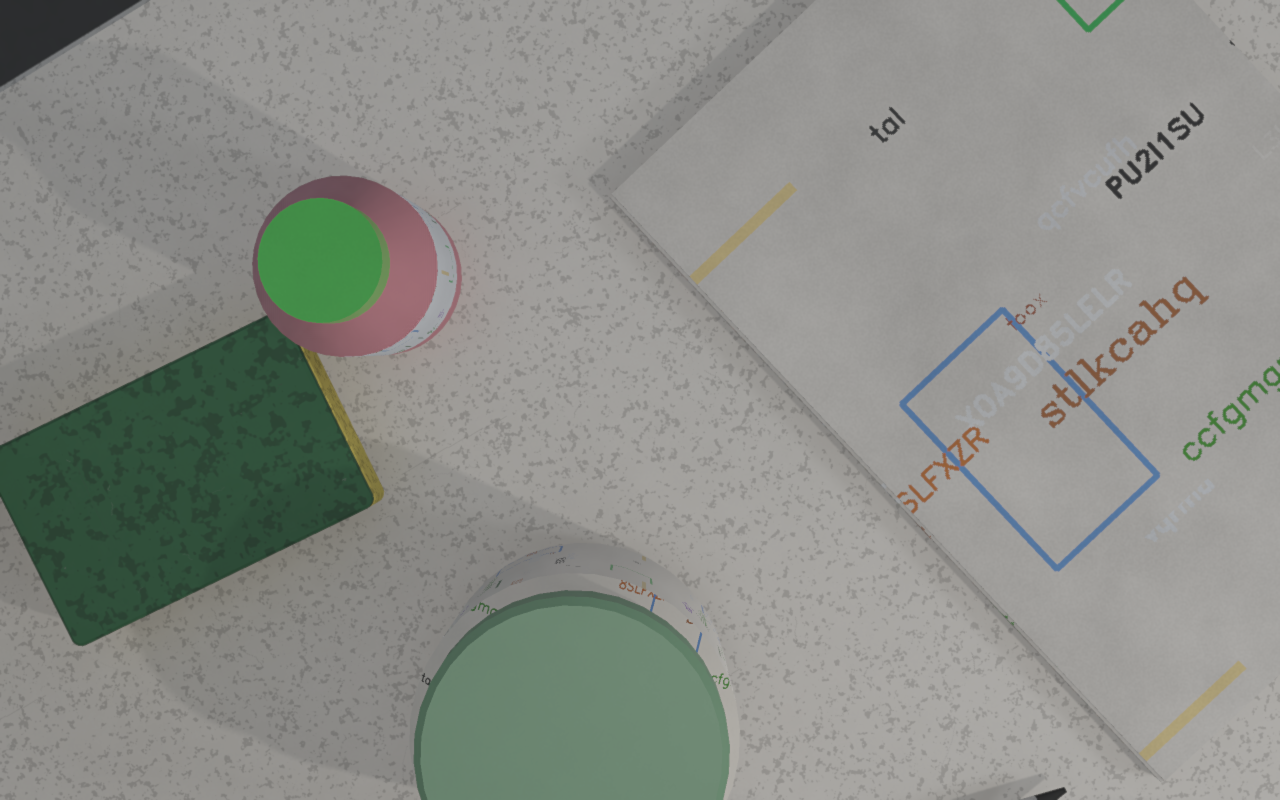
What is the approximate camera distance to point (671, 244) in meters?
0.52

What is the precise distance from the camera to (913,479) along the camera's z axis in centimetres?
52.1

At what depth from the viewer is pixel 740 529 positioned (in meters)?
0.53

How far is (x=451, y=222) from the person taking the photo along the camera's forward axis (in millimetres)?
528

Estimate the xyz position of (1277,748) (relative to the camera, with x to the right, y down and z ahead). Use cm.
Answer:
(19.2, 10.5, 53.3)

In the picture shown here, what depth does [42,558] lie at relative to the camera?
19.85 inches

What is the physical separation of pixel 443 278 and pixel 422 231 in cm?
2.8

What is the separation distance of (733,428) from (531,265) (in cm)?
7.8

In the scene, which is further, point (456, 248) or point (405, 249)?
point (456, 248)

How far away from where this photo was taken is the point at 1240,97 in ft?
1.70

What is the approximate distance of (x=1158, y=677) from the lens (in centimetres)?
52.3

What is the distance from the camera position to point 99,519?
0.50m

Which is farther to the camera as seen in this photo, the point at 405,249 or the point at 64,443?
the point at 64,443

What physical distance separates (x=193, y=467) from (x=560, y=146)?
14.2 cm

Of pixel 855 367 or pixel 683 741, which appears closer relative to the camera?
pixel 683 741

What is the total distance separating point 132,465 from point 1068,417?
271 millimetres

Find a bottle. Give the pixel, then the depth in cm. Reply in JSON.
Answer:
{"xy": [355, 269], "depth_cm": 42.5}

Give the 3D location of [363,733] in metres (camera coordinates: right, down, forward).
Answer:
(-0.083, 0.101, 0.533)
